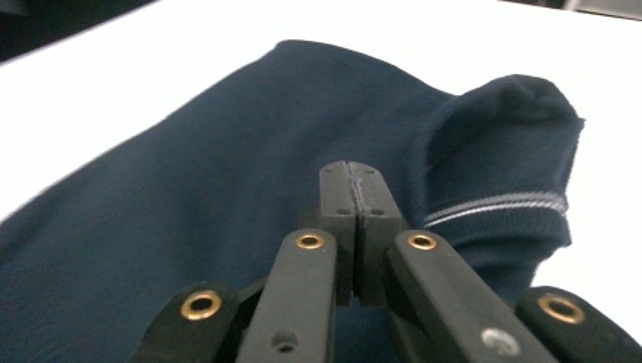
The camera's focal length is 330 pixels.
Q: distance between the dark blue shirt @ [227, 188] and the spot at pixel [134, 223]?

About 56 mm, straight-line.

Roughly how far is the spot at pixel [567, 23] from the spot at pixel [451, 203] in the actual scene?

I get 337 mm.

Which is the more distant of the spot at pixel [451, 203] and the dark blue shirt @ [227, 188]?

The dark blue shirt @ [227, 188] is more distant.

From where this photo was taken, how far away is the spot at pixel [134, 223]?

Roughly 188 mm from the viewpoint.

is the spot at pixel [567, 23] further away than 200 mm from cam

yes

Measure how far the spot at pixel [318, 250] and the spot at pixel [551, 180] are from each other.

About 147 mm, straight-line.

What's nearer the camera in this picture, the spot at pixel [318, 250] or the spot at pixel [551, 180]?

That's the spot at pixel [318, 250].

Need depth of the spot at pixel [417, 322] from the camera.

Maybe 65 mm.

